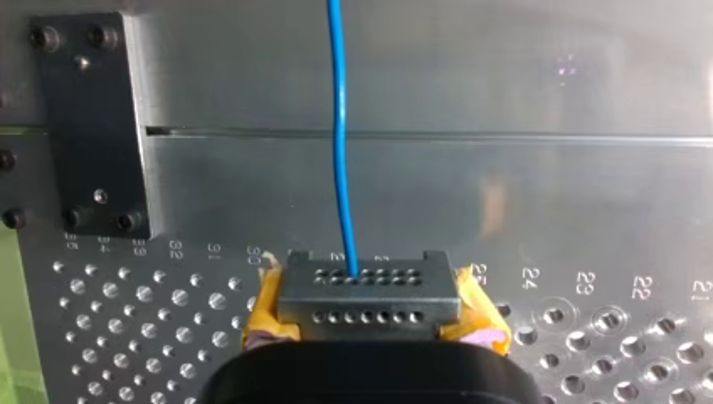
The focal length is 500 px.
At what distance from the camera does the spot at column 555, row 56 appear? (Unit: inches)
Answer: Maybe 7.0in.
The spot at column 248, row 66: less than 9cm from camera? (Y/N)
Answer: N
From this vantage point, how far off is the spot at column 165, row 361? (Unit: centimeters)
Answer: 26.0cm.
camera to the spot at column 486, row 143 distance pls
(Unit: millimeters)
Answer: Estimated at 192mm.
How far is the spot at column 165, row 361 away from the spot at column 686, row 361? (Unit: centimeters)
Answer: Just about 23.5cm.
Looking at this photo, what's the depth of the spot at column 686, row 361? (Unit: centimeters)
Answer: That's 19.5cm.
